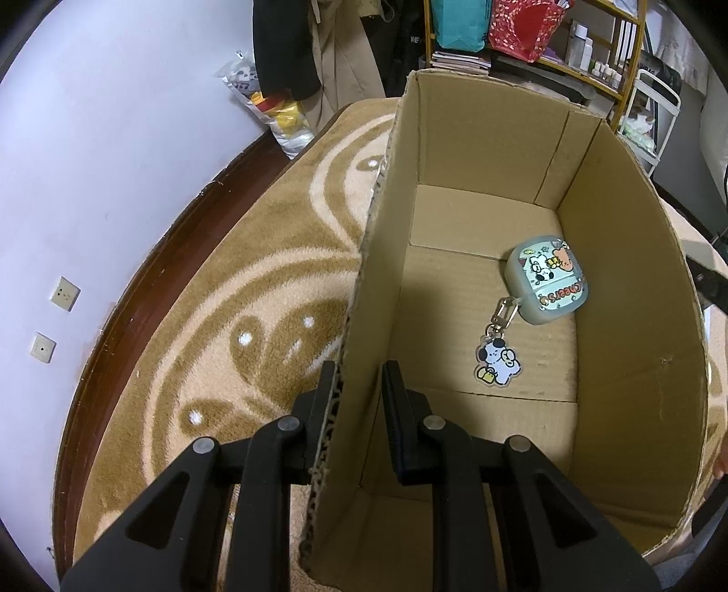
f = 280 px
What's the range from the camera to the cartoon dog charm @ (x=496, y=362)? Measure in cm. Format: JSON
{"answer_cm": 15.6}

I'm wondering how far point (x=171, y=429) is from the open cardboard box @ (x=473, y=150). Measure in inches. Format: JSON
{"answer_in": 12.6}

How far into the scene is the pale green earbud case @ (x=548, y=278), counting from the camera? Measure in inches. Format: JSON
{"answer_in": 5.8}

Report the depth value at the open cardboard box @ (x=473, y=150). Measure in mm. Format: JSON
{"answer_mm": 179}

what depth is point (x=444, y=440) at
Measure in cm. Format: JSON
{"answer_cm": 6.8}

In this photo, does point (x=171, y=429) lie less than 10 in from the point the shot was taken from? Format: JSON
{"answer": true}

